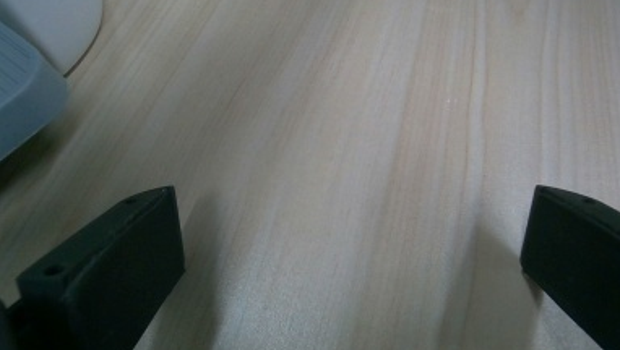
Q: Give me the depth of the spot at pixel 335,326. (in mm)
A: 90 millimeters.
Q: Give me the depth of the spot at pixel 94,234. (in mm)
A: 65 millimeters.
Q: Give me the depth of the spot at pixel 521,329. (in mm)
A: 89 millimeters.
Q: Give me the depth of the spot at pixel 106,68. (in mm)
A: 130 millimeters.
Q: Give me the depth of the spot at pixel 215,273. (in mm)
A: 96 millimeters.
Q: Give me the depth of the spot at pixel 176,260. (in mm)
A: 84 millimeters.
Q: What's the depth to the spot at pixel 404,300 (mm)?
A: 93 millimeters.
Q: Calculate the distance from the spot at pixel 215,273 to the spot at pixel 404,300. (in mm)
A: 52 millimeters.
